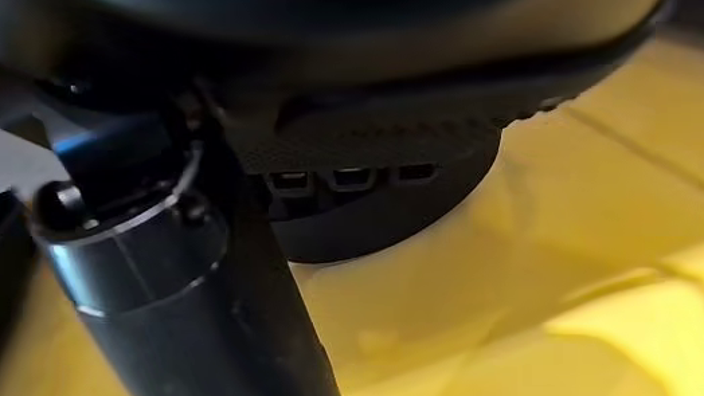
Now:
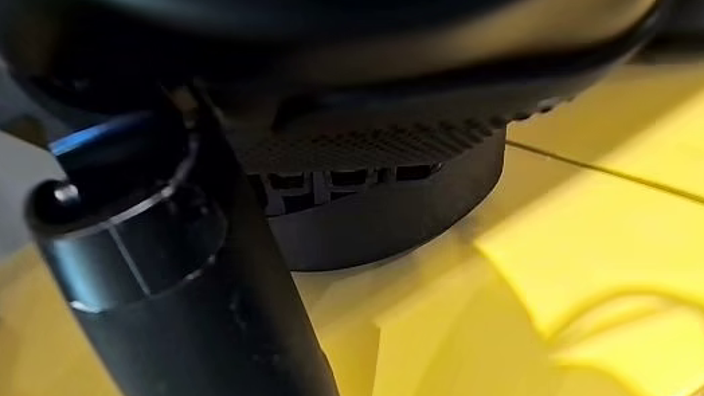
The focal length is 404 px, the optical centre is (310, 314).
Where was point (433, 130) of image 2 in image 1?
on the gripper
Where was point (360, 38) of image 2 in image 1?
on the gripper
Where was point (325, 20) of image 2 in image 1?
on the gripper
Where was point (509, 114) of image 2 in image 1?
on the gripper
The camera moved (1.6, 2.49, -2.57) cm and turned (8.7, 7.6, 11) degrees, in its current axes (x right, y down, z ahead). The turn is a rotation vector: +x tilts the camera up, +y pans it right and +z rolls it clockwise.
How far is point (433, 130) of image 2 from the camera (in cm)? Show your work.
In image 1: it moves with the camera, so can't triangulate
Depth by eye ≈ 6.8 cm
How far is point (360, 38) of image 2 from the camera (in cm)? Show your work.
In image 1: it moves with the camera, so can't triangulate
Depth by eye ≈ 5.3 cm
